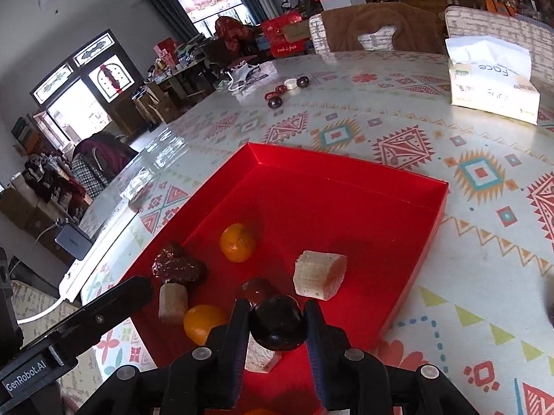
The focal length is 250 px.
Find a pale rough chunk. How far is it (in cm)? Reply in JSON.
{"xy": [318, 272], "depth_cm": 16.0}
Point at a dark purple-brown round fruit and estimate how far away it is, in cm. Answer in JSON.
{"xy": [277, 322], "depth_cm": 10.6}
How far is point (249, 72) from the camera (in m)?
0.687
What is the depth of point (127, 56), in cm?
334.4
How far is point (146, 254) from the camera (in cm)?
25.5
